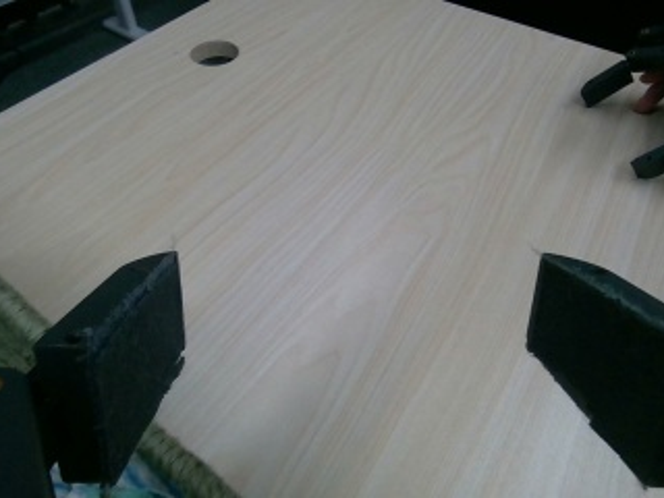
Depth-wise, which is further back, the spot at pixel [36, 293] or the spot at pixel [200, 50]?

spot at pixel [200, 50]

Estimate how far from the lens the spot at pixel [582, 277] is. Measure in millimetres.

84

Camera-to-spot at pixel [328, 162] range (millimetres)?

358

